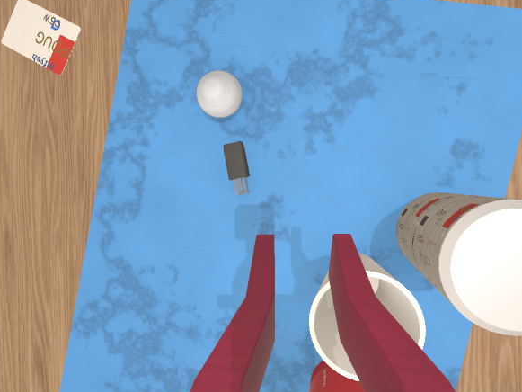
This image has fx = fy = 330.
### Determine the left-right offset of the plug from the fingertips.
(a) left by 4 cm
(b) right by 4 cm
(a) left by 4 cm

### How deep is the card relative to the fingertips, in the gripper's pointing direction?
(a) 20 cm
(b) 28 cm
(b) 28 cm

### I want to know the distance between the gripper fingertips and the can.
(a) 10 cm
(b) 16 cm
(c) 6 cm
(a) 10 cm

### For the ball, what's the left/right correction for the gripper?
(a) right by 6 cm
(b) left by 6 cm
(b) left by 6 cm

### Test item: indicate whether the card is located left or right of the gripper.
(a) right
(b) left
(b) left

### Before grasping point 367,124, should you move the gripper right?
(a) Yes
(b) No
(a) Yes

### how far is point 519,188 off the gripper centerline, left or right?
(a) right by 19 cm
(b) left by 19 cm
(a) right by 19 cm

